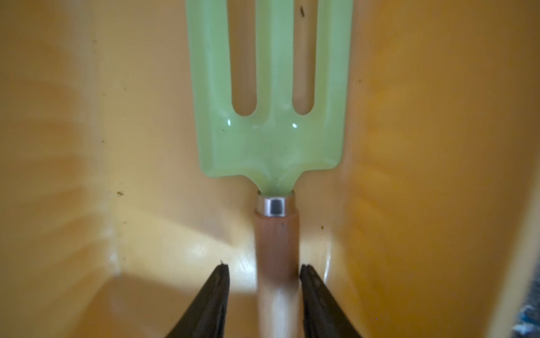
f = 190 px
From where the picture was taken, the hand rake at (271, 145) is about 90 mm away.
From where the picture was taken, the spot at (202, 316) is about 64 mm away.
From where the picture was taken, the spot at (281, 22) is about 80 mm away.
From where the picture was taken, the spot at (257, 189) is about 106 mm away.
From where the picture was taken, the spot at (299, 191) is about 106 mm away.
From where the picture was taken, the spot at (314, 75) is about 93 mm away.
